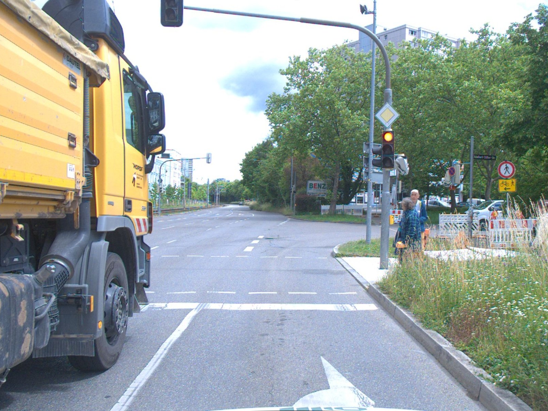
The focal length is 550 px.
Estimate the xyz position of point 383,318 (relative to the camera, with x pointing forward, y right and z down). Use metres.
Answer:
(7.46, 1.49, 1.46)

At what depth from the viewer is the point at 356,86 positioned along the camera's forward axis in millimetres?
48579

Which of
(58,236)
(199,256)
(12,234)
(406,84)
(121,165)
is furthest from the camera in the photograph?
(406,84)

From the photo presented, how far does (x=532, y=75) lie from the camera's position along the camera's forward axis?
1985 cm

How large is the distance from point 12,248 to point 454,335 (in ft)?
14.1

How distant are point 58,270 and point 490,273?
5239 millimetres

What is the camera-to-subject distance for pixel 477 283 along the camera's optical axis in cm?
678

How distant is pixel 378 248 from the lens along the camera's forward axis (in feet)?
56.0

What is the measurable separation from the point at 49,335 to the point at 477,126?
40312 millimetres

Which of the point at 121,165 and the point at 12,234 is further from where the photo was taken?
the point at 121,165

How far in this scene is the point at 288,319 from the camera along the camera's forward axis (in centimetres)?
743

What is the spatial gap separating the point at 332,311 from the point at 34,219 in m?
5.29

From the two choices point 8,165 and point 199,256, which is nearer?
point 8,165

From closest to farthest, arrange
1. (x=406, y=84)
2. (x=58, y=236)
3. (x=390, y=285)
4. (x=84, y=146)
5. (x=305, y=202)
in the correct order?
1. (x=84, y=146)
2. (x=58, y=236)
3. (x=390, y=285)
4. (x=406, y=84)
5. (x=305, y=202)

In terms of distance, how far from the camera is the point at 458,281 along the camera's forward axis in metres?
6.65

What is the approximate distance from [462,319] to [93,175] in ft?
13.1

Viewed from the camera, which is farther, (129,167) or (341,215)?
(341,215)

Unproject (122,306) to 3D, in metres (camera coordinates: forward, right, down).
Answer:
(5.21, -1.41, 0.89)

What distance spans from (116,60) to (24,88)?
84.1 inches

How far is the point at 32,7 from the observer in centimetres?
308

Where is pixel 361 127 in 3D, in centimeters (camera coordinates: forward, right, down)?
(4453, 712, -601)

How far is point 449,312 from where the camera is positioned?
6.29 m

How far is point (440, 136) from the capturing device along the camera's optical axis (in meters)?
41.8
